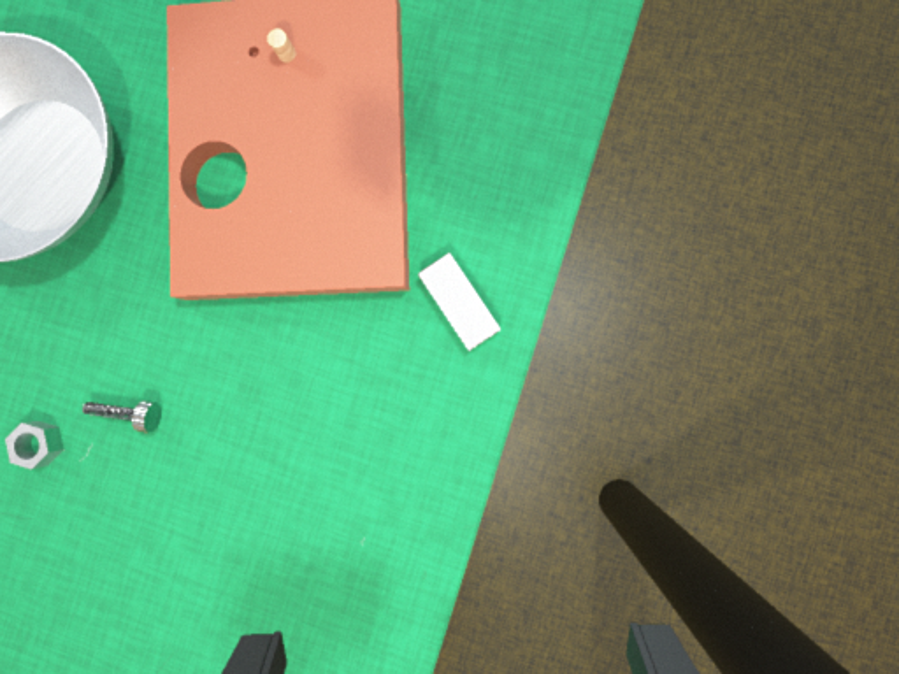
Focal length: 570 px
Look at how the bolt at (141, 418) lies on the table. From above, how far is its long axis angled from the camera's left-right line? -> 8 deg
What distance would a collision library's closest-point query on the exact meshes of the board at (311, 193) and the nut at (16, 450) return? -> 0.117 m
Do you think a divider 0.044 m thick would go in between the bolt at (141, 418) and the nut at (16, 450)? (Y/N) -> N
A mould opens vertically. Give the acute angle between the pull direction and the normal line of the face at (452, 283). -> 0 deg
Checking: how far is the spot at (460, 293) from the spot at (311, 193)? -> 0.108 m
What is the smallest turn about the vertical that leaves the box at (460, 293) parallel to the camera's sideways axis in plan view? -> 57 deg
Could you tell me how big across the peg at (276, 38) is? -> 0.011 m
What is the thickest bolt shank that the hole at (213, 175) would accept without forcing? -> 0.042 m
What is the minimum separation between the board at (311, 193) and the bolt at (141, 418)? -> 0.066 m
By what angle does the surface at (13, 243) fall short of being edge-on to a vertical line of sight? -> 44 deg
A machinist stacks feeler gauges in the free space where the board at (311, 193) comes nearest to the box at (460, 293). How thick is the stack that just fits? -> 0.007 m
